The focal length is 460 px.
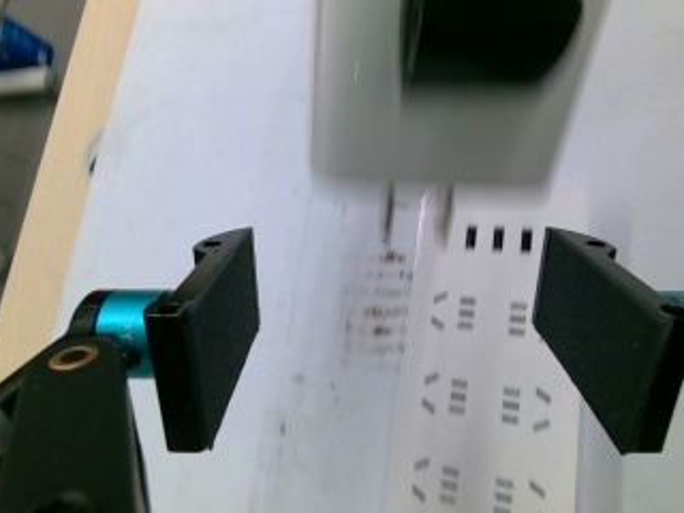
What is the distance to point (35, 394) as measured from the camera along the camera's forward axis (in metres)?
0.063

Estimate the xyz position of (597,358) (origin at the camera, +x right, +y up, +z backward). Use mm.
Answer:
(50, -20, -88)

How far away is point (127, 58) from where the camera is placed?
16.11 inches

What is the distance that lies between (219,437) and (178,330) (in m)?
0.243

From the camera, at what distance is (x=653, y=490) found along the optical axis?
0.694ft

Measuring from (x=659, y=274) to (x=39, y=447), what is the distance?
26.9 centimetres

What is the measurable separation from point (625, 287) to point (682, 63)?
253mm

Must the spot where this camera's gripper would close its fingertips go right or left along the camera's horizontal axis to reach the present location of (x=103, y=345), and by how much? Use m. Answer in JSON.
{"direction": "left", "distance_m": 0.051}

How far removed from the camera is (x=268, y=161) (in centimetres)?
33.3

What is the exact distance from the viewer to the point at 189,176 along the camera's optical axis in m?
0.353

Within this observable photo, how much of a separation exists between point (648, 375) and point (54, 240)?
0.435 meters

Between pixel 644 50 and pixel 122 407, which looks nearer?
pixel 122 407

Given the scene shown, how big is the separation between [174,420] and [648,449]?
0.270 ft

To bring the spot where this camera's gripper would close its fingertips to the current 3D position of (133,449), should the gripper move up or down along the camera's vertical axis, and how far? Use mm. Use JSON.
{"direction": "down", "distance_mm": 17}

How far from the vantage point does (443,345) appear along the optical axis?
23.4 centimetres

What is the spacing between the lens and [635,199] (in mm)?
247

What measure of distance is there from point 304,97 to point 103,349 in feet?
0.964

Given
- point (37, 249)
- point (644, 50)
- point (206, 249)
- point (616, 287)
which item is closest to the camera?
point (616, 287)

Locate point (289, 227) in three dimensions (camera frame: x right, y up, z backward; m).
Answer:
(-0.035, 0.020, -0.314)

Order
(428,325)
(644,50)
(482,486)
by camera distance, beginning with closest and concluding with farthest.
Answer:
(482,486) → (428,325) → (644,50)

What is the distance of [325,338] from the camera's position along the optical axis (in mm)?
286

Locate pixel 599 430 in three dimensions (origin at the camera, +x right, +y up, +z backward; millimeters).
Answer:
(127, -86, -224)

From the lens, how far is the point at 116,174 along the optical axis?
0.378 m

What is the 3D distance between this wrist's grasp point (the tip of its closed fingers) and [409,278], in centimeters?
16.7

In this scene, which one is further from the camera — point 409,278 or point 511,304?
point 409,278

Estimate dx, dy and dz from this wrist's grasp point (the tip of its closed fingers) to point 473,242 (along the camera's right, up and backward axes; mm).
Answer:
(55, 14, -130)

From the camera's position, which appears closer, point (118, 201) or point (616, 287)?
point (616, 287)
